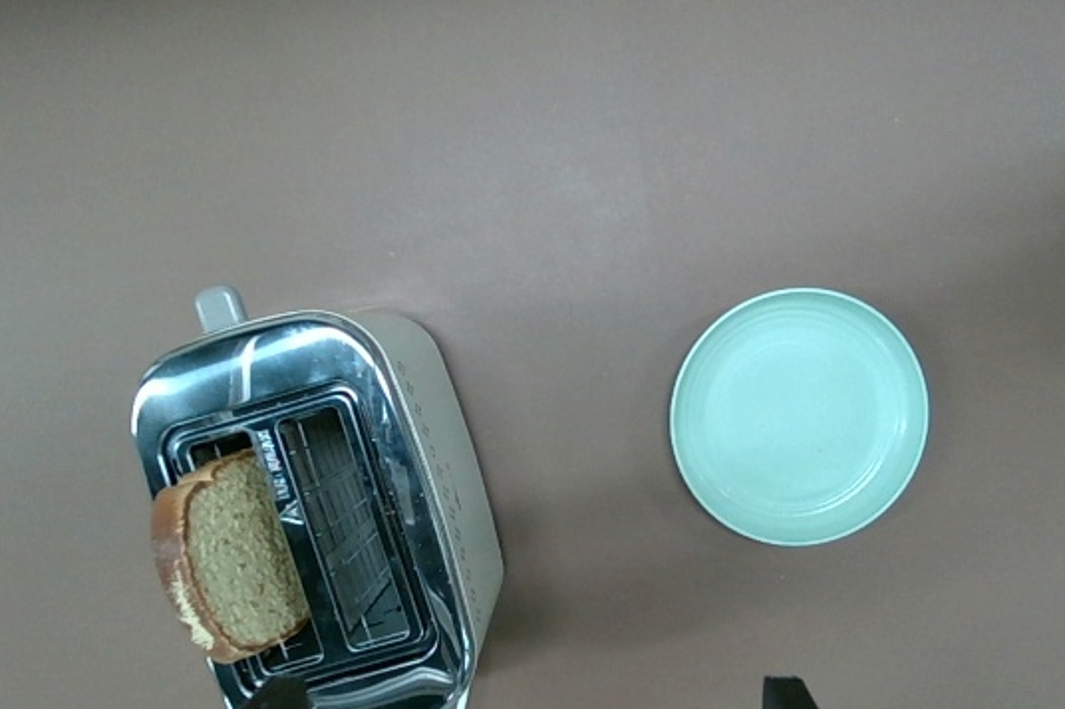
Estimate the pale green plate at (799, 414)'s real width, not how big it looks in the image. (Unit: inches) Roughly is fine. 8 inches
Is it the pale green plate at (799, 414) or the slice at (225, 561) that's closer to the camera? The slice
What's the z-distance of the toaster at (344, 404) from the camera (inches)? Roughly is fine. 17 inches
